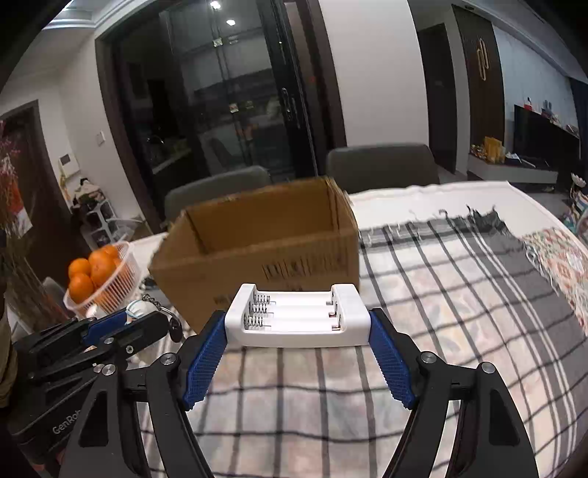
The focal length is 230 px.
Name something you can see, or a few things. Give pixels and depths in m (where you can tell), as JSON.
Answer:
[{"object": "white battery holder", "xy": [297, 319], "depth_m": 0.119}, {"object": "checked tablecloth", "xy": [441, 313], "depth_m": 0.267}, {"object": "dark key", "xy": [175, 328]}]

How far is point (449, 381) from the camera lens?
5.7cm

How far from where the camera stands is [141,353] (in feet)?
0.966

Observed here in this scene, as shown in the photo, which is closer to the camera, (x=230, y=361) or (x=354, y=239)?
(x=354, y=239)

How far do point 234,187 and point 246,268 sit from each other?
477 millimetres

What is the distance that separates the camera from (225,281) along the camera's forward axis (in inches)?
9.03

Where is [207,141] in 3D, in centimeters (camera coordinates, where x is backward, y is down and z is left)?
(-131.6, -76.1, 61.2)

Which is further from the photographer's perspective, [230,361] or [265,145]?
[265,145]

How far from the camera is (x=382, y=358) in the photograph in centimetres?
8.8

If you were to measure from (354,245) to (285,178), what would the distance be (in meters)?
1.441

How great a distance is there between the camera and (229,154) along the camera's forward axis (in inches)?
55.24

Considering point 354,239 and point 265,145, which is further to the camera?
point 265,145

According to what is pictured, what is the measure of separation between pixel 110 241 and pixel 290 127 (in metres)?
1.634

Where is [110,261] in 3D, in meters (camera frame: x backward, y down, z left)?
(-0.377, 0.019, 0.417)

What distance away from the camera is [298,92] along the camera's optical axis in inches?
45.51

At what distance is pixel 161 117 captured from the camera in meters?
2.280

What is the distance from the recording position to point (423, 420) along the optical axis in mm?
45

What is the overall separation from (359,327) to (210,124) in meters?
1.566
